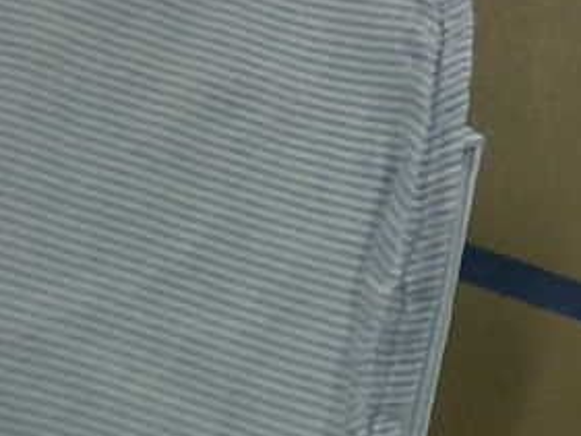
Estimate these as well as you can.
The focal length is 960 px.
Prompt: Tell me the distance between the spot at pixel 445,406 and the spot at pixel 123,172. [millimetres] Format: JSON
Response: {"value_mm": 96}

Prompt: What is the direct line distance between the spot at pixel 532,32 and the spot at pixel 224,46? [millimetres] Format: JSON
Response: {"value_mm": 82}

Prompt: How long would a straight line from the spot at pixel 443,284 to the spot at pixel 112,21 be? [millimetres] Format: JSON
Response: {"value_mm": 98}

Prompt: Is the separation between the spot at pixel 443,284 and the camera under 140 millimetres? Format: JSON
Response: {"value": false}

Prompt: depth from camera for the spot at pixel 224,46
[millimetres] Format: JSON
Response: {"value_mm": 230}

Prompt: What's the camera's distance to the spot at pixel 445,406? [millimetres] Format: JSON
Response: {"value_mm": 234}

